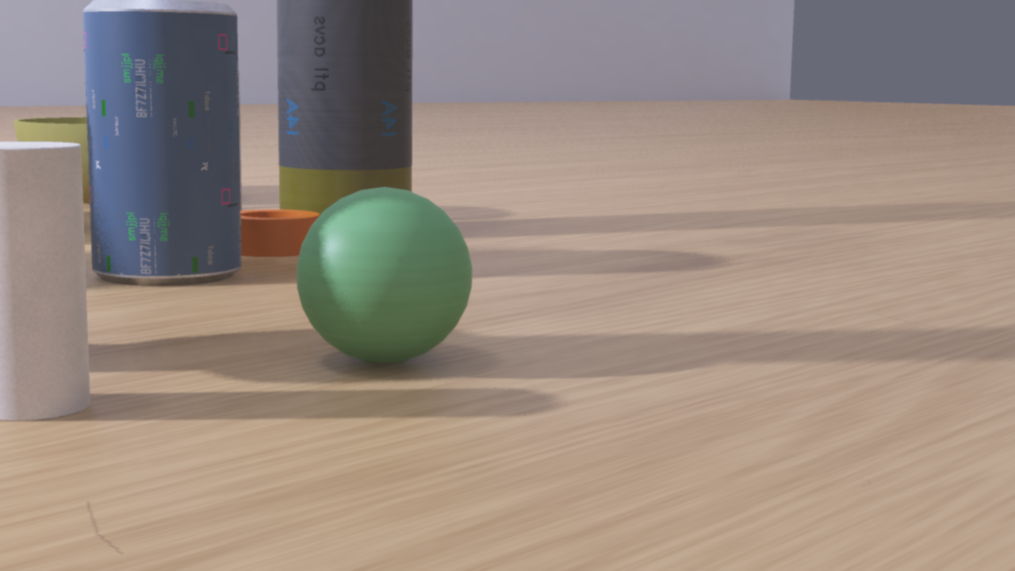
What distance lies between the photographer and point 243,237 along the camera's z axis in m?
0.673

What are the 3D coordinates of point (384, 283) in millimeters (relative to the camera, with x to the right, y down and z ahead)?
(-37, -1, 403)

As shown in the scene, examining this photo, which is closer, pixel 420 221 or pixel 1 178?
pixel 1 178

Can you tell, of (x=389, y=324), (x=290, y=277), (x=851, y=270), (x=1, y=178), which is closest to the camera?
(x=1, y=178)

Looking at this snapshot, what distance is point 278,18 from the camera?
736 mm

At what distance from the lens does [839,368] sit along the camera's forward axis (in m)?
0.435

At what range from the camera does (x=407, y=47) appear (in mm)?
742

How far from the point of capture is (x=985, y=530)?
281 millimetres

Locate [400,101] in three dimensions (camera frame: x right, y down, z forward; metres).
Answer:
(-0.059, -0.102, 0.740)

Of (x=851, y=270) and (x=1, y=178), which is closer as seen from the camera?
(x=1, y=178)

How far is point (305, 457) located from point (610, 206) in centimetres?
64.7

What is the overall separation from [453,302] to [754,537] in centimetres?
16.4

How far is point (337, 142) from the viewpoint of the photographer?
724 millimetres

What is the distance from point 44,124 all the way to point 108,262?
33.7 cm

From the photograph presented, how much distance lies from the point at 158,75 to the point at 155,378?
197mm

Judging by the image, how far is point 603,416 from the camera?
1.212 feet

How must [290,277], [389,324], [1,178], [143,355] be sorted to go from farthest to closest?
1. [290,277]
2. [143,355]
3. [389,324]
4. [1,178]

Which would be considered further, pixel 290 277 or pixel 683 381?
pixel 290 277

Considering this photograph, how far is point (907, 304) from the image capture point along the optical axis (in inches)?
22.06

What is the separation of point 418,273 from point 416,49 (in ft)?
11.799

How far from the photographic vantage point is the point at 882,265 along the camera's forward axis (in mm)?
675

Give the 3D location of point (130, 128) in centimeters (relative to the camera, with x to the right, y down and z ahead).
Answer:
(-16.0, -6.7, 56.4)

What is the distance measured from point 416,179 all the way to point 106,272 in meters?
0.598
